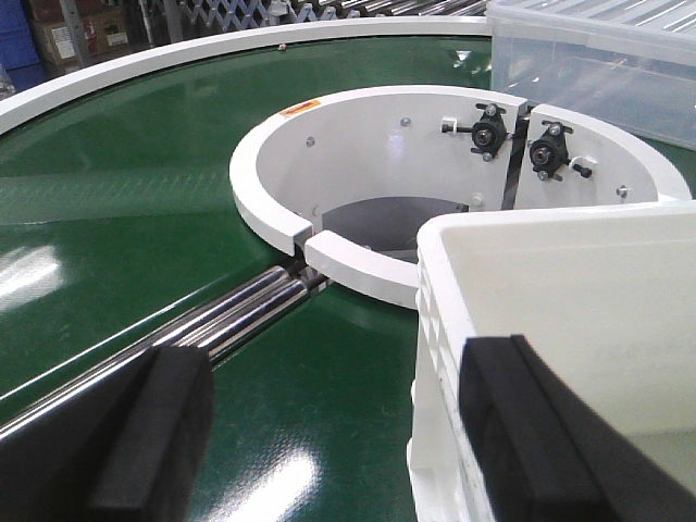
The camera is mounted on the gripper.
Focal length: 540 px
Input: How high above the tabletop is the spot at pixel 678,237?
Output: ~20.4cm.
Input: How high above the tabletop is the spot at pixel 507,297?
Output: ~16.4cm.
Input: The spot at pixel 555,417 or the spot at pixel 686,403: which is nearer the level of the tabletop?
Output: The spot at pixel 686,403.
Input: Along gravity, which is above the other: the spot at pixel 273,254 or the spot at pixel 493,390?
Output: The spot at pixel 493,390.
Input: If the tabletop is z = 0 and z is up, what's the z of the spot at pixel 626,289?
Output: ~16.5cm.
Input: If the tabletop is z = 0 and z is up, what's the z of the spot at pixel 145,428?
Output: ~33.0cm.
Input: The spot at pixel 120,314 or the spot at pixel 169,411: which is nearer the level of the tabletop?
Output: The spot at pixel 120,314.
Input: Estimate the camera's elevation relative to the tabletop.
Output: ~41.0cm.
